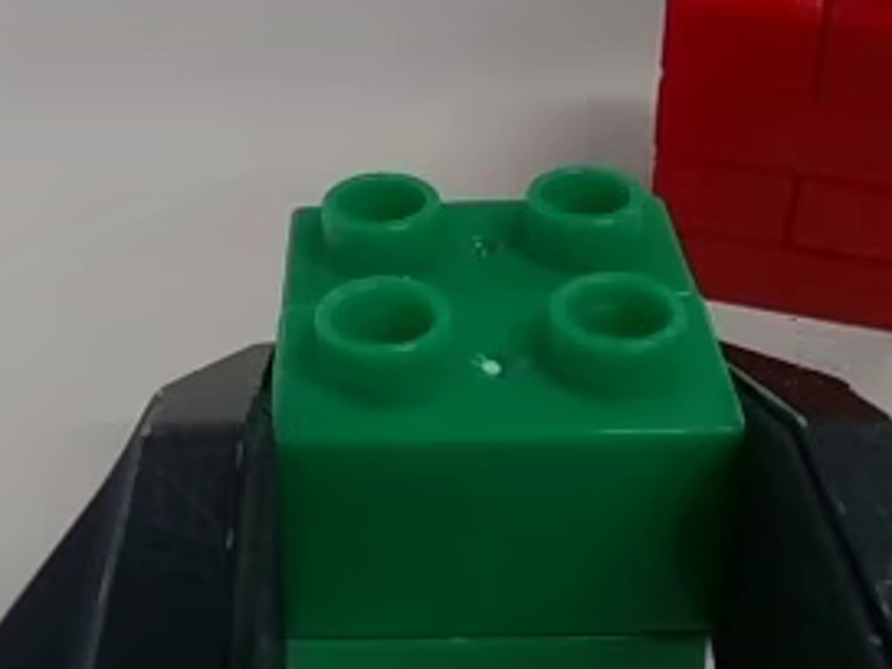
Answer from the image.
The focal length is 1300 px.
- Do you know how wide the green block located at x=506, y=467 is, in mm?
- Approx. 29 millimetres.
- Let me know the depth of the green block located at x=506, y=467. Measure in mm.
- Approx. 81 millimetres.
